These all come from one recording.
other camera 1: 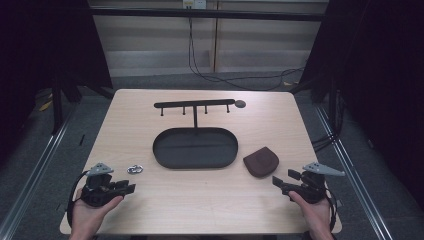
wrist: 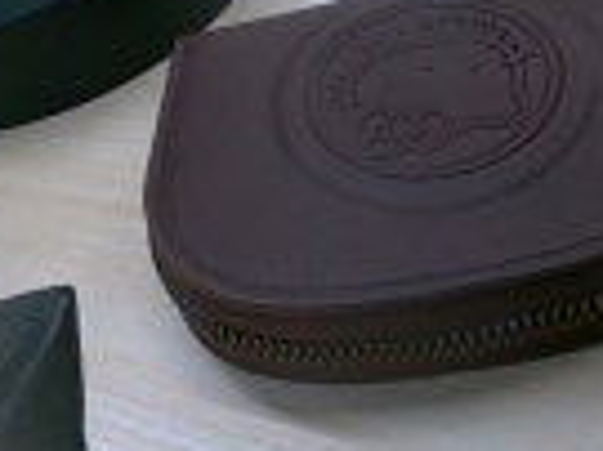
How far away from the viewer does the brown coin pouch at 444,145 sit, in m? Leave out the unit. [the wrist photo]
0.174
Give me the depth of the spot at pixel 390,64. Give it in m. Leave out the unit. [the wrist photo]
0.190
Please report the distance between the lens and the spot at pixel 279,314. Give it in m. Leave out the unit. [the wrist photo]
0.161
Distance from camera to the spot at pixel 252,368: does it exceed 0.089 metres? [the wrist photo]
yes
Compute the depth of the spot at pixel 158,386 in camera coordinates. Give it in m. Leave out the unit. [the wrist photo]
0.187
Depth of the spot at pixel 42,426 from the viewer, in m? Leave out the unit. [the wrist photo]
0.087
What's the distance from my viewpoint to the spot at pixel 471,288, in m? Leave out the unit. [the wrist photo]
0.154
